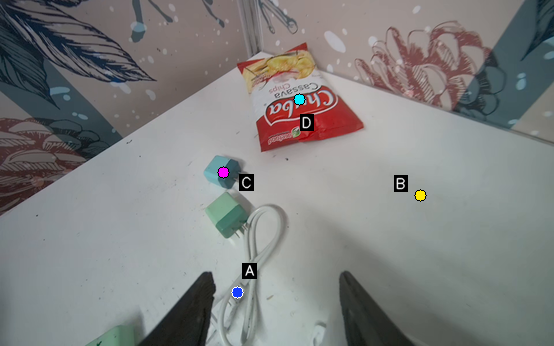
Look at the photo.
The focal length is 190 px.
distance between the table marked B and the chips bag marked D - 23.8 cm
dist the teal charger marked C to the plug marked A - 15.4 cm
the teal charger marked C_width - 5.1 cm
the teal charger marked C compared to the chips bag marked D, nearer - the teal charger
